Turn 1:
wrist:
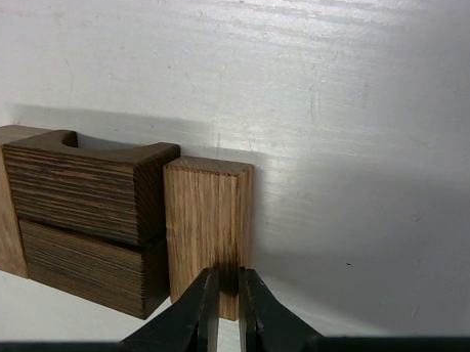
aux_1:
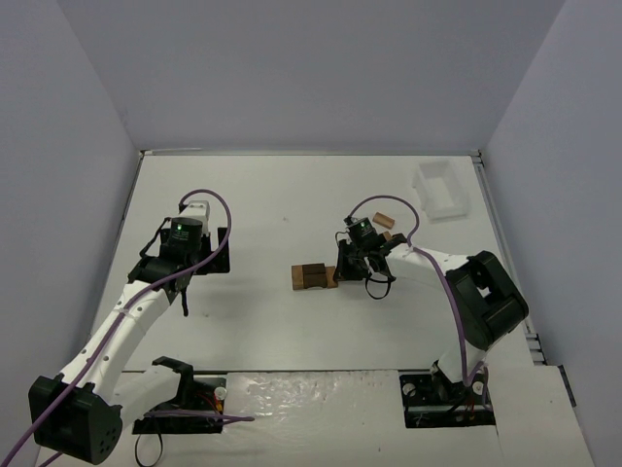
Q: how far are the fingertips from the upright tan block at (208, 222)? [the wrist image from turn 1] 23 mm
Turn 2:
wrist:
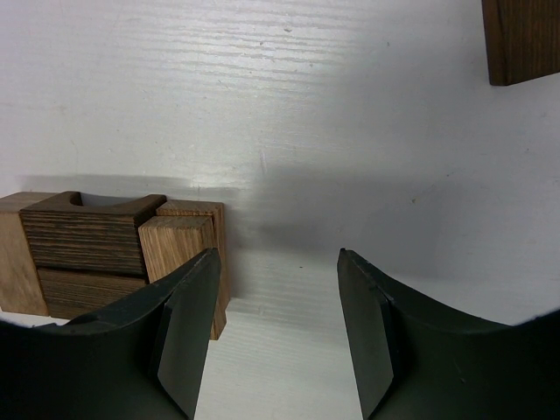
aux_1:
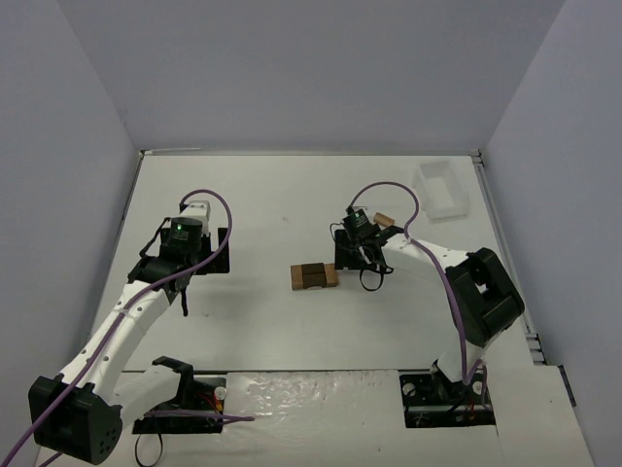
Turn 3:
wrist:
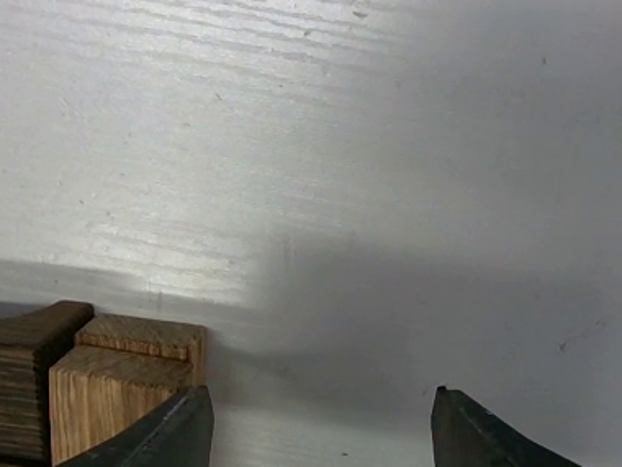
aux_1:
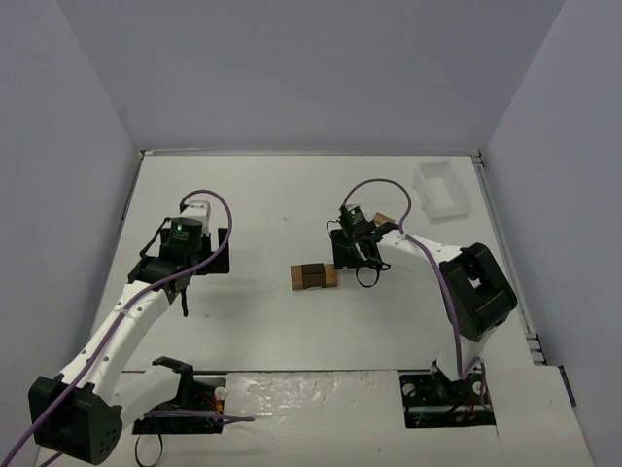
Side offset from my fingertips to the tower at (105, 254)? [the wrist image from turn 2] left: 79 mm
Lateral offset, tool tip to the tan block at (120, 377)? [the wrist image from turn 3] left: 44 mm
